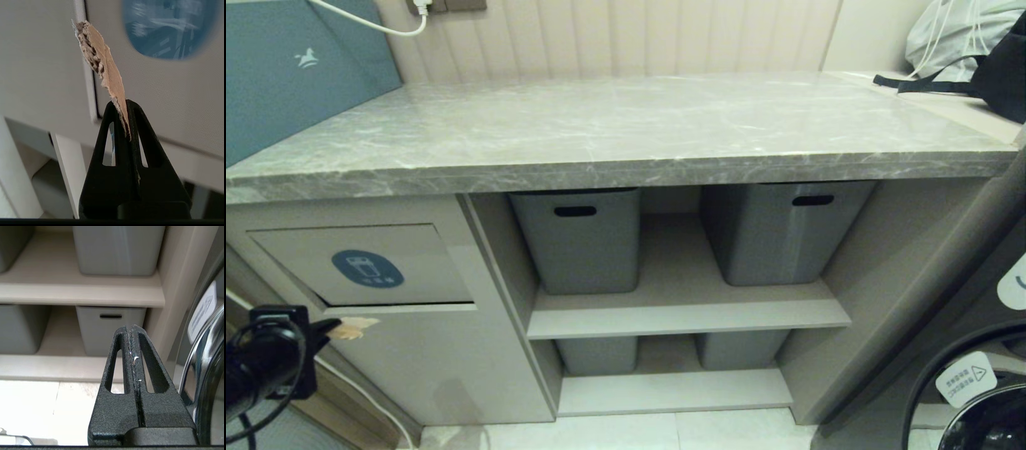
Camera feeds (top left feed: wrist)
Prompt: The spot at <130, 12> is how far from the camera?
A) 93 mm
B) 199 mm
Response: B

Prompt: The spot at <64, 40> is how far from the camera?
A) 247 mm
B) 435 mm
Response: A

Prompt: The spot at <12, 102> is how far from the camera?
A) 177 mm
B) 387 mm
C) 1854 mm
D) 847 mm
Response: B

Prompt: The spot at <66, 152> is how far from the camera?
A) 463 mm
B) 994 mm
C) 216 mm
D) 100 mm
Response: A

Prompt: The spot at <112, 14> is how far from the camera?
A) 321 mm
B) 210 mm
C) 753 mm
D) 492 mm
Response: B

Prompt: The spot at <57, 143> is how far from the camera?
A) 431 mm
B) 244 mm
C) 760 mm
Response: A

